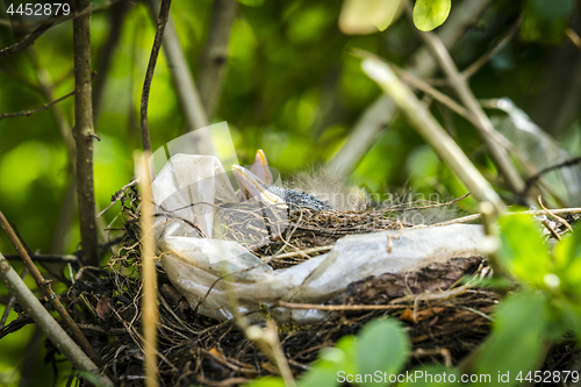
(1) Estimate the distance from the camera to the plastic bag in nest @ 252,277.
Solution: 197 millimeters
